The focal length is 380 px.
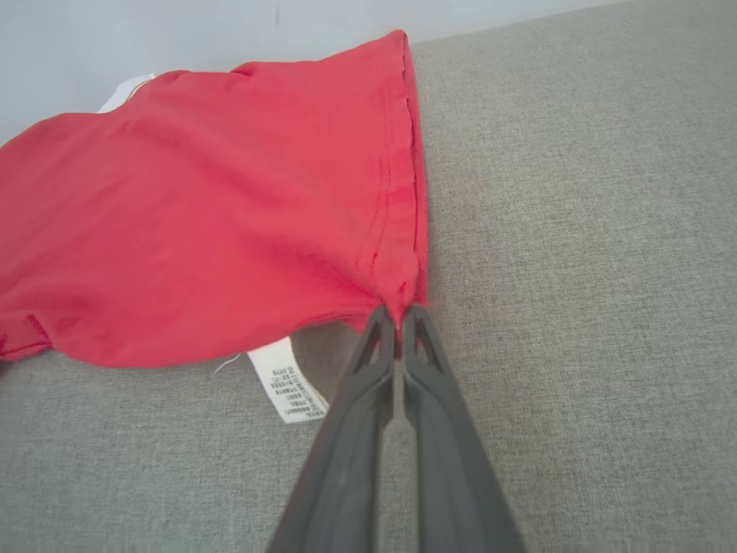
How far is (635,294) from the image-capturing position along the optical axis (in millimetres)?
152

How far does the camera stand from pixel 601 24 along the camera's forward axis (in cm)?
28.4

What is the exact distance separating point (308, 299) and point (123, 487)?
118 mm

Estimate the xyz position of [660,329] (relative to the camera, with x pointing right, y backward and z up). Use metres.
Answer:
(0.121, -0.142, -0.021)

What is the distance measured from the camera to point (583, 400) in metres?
0.136

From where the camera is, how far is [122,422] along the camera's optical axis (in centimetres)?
18.8

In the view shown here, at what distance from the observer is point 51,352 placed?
22.7cm

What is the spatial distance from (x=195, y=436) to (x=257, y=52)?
0.495m

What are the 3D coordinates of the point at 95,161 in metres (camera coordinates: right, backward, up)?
(-0.191, -0.290, 0.080)

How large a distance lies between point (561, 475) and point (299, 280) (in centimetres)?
14.2

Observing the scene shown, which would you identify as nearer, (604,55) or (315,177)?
(315,177)

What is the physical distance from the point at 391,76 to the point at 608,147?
0.508 ft

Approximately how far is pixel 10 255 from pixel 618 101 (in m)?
0.394

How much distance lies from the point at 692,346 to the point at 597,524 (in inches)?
3.15

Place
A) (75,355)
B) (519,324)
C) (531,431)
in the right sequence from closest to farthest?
(531,431) → (519,324) → (75,355)

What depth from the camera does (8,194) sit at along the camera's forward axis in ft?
0.976

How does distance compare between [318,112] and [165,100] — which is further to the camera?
[165,100]

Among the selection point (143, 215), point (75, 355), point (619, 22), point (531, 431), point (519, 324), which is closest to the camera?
point (531, 431)

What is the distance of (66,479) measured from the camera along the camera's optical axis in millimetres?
182

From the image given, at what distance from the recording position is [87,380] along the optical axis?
0.681 feet

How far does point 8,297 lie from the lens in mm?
240

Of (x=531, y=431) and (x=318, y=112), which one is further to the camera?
(x=318, y=112)

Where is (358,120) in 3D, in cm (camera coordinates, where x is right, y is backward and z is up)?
(-0.6, -25.7, 10.1)
